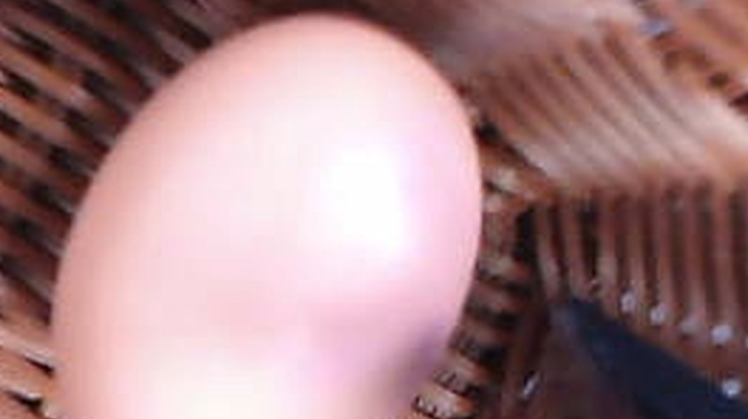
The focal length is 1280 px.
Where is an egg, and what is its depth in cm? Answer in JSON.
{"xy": [273, 242], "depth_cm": 13.3}
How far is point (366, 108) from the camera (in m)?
0.136
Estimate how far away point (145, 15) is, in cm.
17.3
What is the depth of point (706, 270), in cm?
15.5
